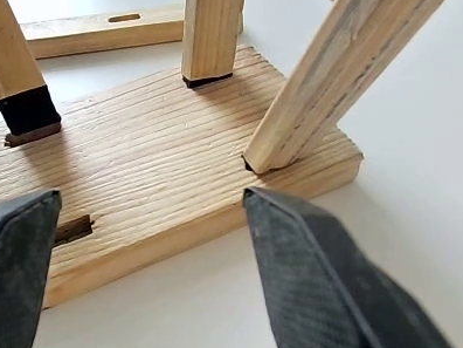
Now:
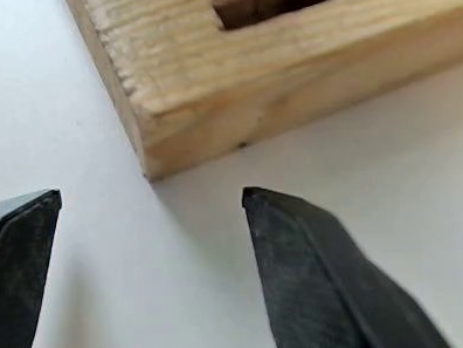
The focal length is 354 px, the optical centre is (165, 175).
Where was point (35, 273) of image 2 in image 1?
on the gripper
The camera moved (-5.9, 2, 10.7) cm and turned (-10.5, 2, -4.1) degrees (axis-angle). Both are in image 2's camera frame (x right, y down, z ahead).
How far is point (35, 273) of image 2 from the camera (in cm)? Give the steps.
Same point in image 1: it moves with the camera, so can't triangulate
Depth by eye ~ 8.4 cm
